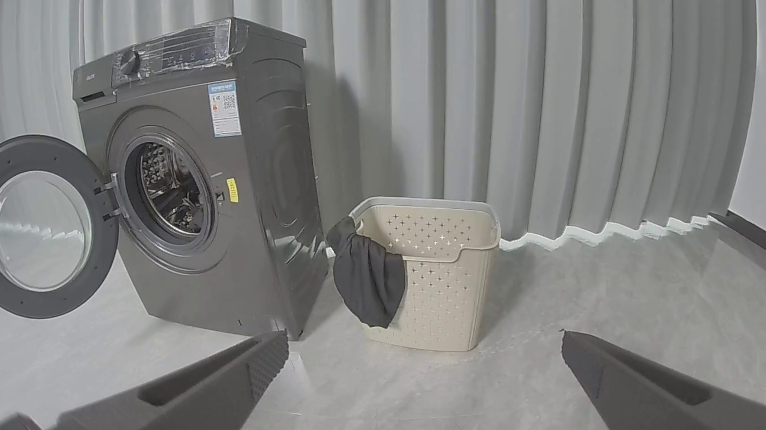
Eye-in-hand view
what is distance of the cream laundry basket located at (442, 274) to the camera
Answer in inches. It's about 26 in away.
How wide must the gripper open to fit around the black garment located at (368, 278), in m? The black garment located at (368, 278): about 0.20 m.
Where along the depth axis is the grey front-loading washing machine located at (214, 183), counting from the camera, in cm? Its depth is about 59 cm.
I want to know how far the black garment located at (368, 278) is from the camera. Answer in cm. About 64 cm.
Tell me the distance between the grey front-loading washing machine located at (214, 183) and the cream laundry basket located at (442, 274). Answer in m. About 0.57 m.
